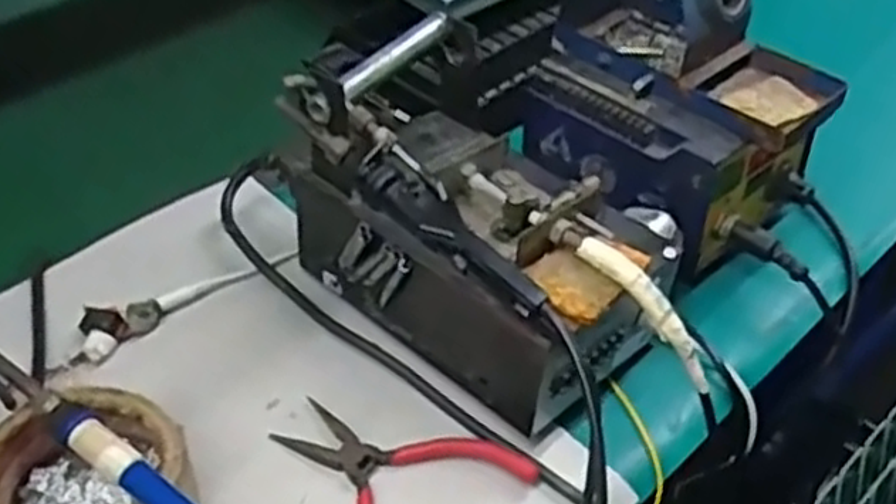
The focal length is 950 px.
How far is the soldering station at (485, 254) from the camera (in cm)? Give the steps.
Edge pixels: (307, 127), (622, 365)
True size ~ 20.7 cm
Size in the image = sqrt((622 - 307)**2 + (365 - 127)**2) = 395 px
Depth = focal length * true size / size in the image = 950 * 20.7 / 395 = 49.8 cm
